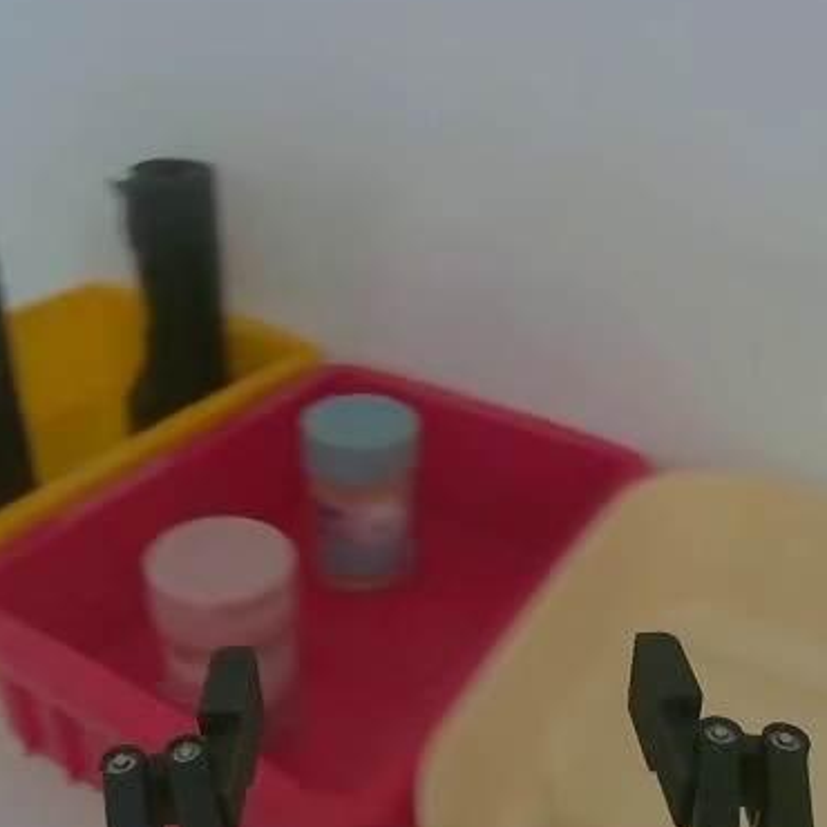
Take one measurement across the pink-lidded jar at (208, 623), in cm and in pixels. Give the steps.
True size ≈ 4.6 cm
Edge pixels: (155, 623), (296, 623)
Size in the image = 296 − 155 = 141 px
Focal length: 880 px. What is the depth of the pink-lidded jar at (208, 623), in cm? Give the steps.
Distance = focal length × true size / size in the image = 880 × 4.6 / 141 = 28.7 cm
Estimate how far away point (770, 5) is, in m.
0.305
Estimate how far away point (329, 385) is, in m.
0.452
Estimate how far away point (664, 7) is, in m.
0.323
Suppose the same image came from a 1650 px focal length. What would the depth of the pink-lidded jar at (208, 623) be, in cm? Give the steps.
Distance = focal length × true size / size in the image = 1650 × 4.6 / 141 = 53.8 cm
